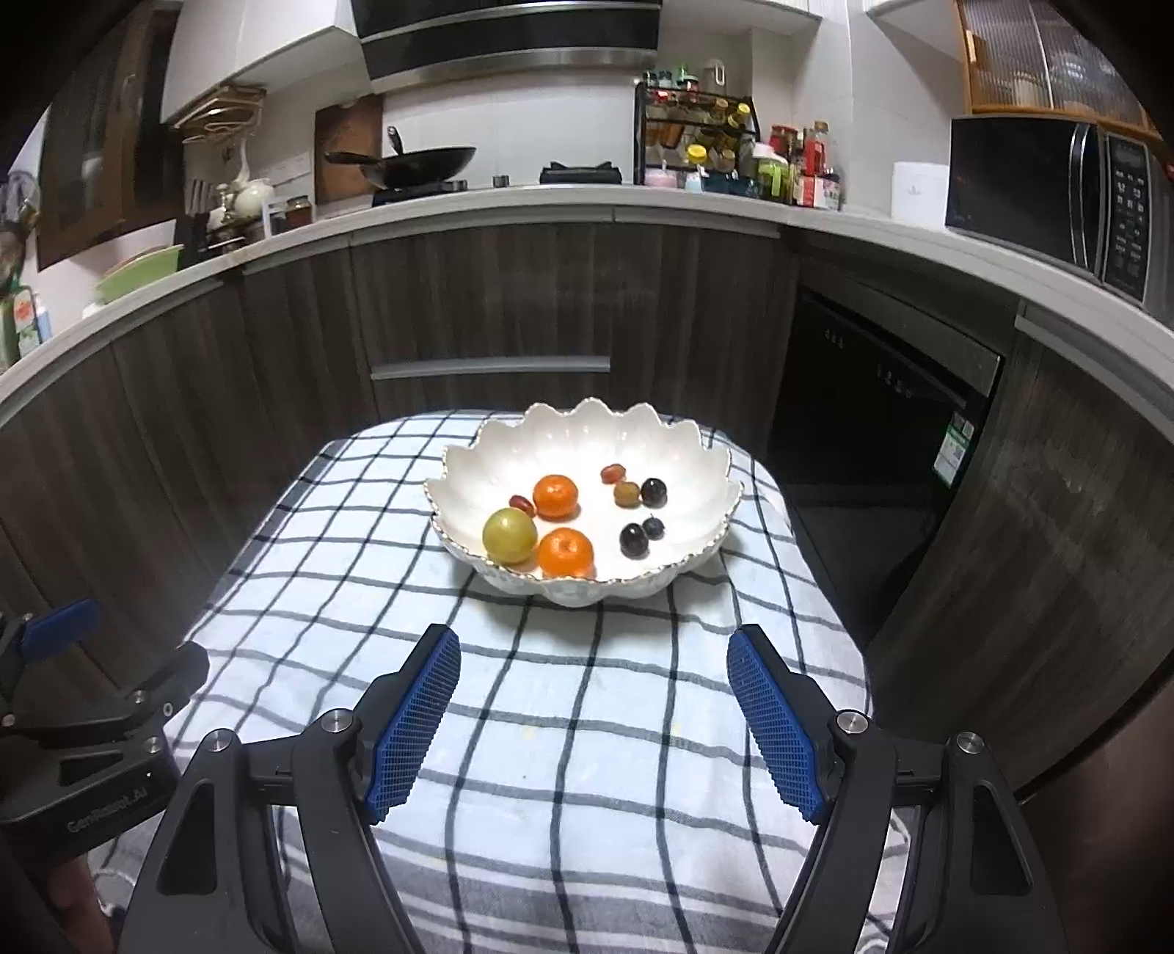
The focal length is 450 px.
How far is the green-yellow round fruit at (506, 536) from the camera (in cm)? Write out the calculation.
Physical size ≈ 4.7 cm
Endpoints: (482, 536), (537, 536)
Apparent size = 537 − 482 = 55 px
Distance from the camera = focal length × physical size ÷ apparent size = 450 × 4.7 ÷ 55 = 38.5 cm
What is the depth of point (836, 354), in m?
0.70
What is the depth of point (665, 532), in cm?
42.4
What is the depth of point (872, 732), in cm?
6.6
